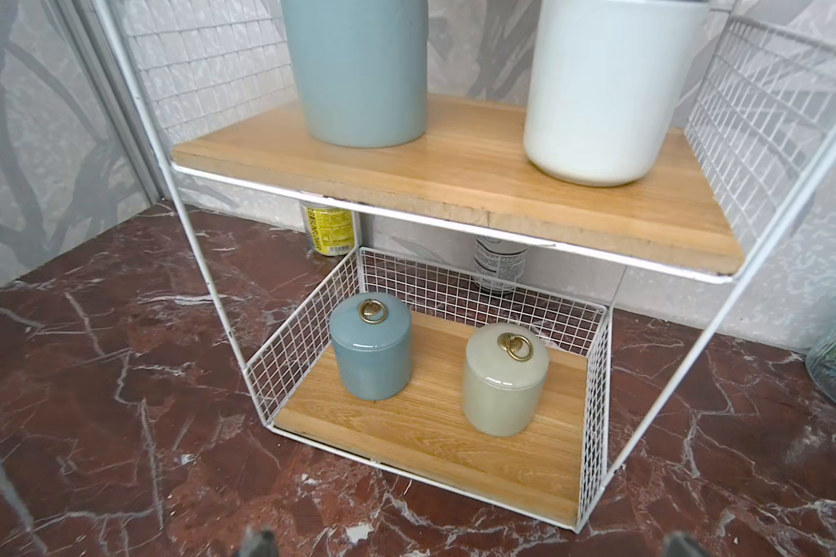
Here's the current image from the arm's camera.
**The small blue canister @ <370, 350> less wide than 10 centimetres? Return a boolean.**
True

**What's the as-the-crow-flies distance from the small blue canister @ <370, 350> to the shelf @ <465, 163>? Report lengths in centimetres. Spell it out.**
Eighteen centimetres

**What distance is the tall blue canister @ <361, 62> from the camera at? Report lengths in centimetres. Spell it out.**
Twenty-one centimetres

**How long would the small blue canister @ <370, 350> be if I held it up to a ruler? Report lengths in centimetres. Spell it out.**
Ten centimetres

